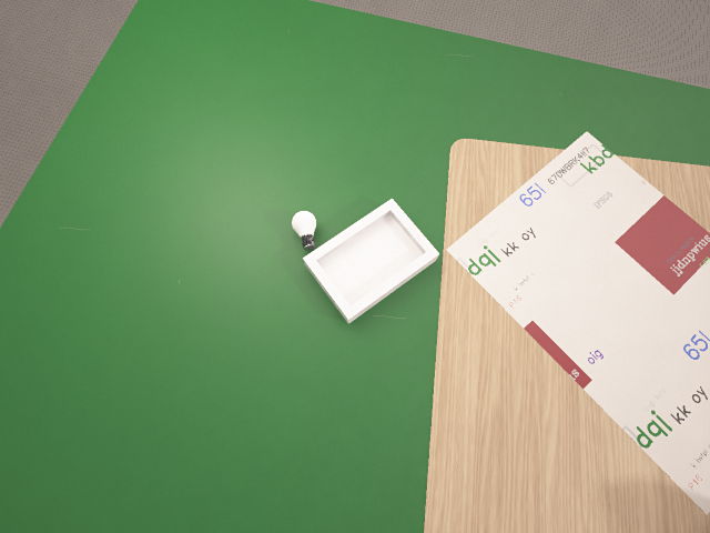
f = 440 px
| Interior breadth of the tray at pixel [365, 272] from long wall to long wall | 5 centimetres |
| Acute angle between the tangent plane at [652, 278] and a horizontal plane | 0 degrees |
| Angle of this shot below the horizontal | 71 degrees |
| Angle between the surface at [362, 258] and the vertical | 90 degrees |
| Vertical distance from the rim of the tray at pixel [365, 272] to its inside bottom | 1 centimetre |
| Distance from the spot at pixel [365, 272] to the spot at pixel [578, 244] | 21 centimetres |
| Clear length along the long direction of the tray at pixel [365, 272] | 9 centimetres |
